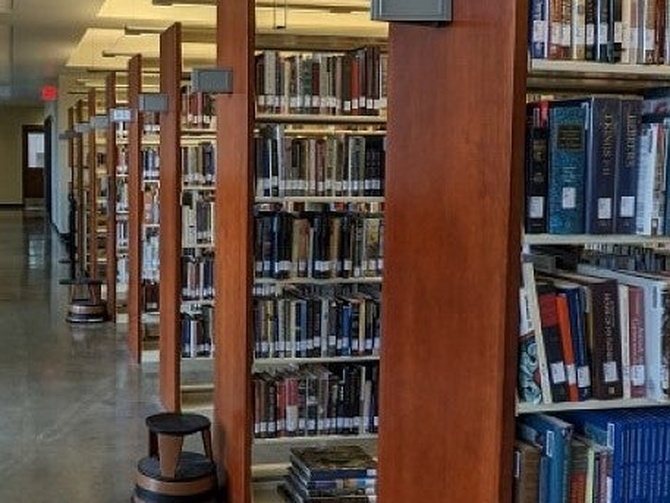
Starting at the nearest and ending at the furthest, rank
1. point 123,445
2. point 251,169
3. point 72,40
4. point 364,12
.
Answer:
point 251,169
point 123,445
point 364,12
point 72,40

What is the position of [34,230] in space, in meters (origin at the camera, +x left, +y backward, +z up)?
(6.17, -15.57, 0.41)

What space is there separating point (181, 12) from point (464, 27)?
29.0 ft

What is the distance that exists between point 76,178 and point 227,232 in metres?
6.54

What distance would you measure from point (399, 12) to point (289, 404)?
237 centimetres

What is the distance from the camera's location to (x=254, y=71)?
335 centimetres

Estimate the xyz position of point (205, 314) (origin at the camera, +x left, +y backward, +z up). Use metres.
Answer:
(0.85, -5.12, -0.41)

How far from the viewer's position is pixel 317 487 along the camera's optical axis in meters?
3.63

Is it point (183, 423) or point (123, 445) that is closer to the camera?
point (183, 423)

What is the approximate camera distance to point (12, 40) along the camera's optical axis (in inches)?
378

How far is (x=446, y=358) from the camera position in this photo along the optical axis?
1953 millimetres

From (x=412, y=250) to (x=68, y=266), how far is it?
9366mm

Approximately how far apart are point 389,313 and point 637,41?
86 centimetres

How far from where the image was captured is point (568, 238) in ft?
6.30

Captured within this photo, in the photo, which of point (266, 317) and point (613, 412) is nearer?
point (613, 412)

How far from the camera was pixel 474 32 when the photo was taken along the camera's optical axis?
1.80 m

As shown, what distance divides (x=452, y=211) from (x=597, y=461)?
0.65m

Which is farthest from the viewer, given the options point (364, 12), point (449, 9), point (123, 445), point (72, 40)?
point (72, 40)

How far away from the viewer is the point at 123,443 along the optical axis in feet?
14.2

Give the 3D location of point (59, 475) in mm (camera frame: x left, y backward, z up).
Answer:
(1374, -3835, -1119)

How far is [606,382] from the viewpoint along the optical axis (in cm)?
199

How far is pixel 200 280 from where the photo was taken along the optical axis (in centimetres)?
525
